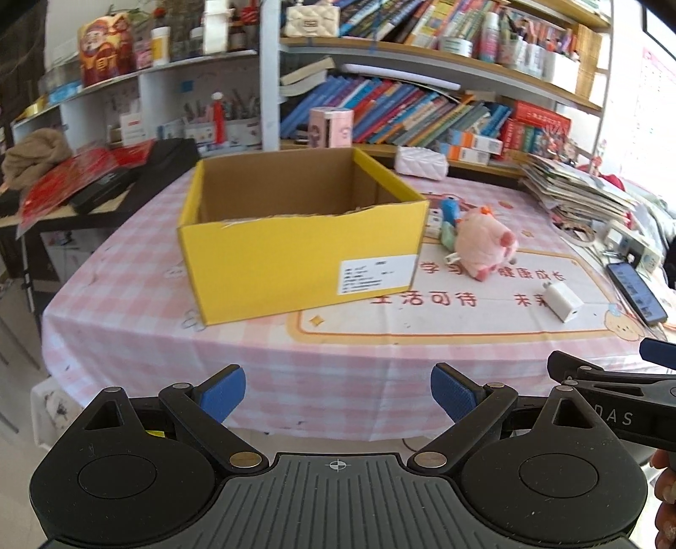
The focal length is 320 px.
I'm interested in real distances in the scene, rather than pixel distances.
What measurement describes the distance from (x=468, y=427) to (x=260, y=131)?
0.968 metres

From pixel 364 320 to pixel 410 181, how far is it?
0.472 m

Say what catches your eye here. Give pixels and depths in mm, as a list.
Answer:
- pink plush pig (486,245): 374 mm
- white charger block (562,300): 344 mm
- small blue-green toy (450,219): 514 mm
- open yellow cardboard box (295,257): 293 mm

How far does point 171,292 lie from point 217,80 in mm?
897

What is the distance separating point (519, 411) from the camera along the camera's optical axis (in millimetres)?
82

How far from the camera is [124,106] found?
0.860 m

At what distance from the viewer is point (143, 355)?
322mm

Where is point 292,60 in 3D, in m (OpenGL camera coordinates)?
(-0.151, 0.732, -0.796)

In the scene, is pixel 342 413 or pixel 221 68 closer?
pixel 342 413

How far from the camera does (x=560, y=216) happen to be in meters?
0.604

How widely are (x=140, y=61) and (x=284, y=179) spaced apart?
0.748m

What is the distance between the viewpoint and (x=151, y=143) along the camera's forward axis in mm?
707

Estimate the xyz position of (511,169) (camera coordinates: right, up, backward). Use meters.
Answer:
(0.497, 0.354, -0.764)

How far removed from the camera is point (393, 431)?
1.258 feet

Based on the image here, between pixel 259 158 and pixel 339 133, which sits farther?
pixel 339 133

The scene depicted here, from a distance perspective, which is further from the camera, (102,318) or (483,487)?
(102,318)

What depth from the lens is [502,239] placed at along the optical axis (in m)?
0.362

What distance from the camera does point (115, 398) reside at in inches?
3.00
